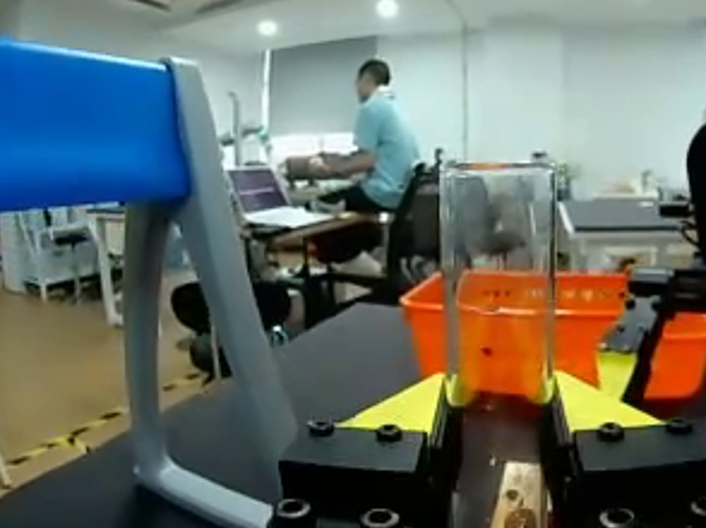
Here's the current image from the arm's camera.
Let me know the depth of point (246, 20). Round it. Tell me briefly.

Approximately 4.7m.

Let me know the depth of point (85, 289). Round it. Tell me briefly.

Approximately 4.0m.

Let me know the depth of point (111, 25). Round it. Tell me briefly.

Approximately 4.3m.

